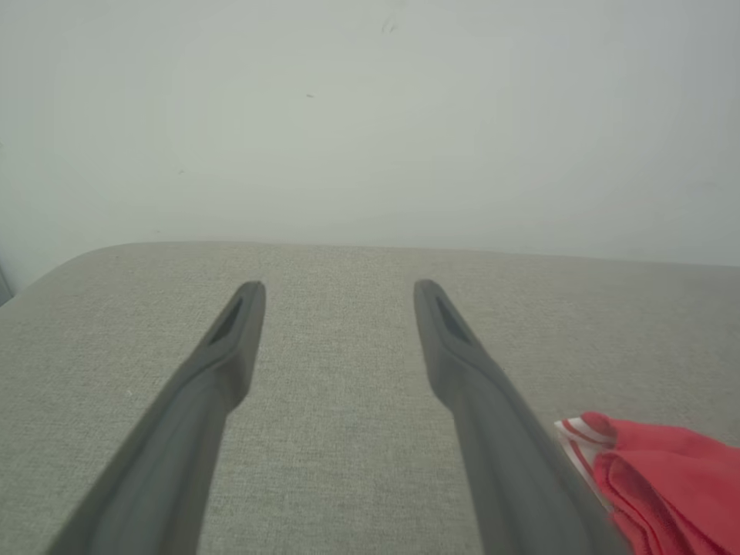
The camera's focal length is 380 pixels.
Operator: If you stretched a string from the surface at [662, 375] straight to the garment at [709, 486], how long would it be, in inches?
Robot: 5.3
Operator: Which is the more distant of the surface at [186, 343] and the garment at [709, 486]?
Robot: surface at [186, 343]
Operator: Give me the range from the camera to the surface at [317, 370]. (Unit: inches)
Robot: 11.0
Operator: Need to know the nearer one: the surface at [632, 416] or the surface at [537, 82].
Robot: surface at [632, 416]
